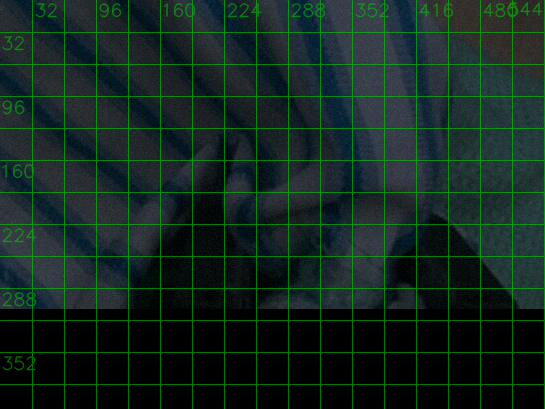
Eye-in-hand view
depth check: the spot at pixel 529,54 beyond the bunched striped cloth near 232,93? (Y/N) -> Y
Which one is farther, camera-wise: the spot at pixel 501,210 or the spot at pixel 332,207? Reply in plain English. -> Checking the spot at pixel 501,210 against the spot at pixel 332,207, the farther from the camera turns out to be the spot at pixel 501,210.
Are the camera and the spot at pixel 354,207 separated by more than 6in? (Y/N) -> N
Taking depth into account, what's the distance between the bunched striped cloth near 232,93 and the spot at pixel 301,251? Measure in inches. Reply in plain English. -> The 3D distance between the bunched striped cloth near 232,93 and the spot at pixel 301,251 comes to 1.0in.
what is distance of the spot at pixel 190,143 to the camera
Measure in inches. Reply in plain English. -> In camera coordinates, the spot at pixel 190,143 has a depth of 3.9in.
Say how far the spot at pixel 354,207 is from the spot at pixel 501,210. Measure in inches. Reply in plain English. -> The 3D distance between the spot at pixel 354,207 and the spot at pixel 501,210 comes to 1.8in.
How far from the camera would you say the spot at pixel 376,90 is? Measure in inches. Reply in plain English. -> From where the picture was taken, the spot at pixel 376,90 is about 3.3in away.
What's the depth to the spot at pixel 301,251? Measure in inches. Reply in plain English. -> The camera sees the spot at pixel 301,251 at a depth of 3.5in.
